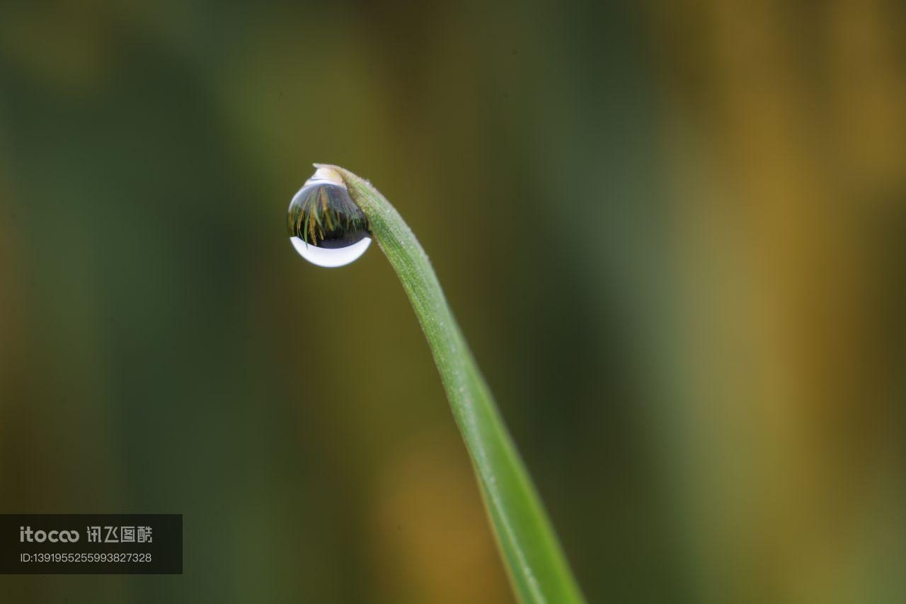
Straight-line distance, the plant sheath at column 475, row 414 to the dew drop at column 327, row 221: 11 mm.
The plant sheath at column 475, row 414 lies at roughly 31 mm from the camera.
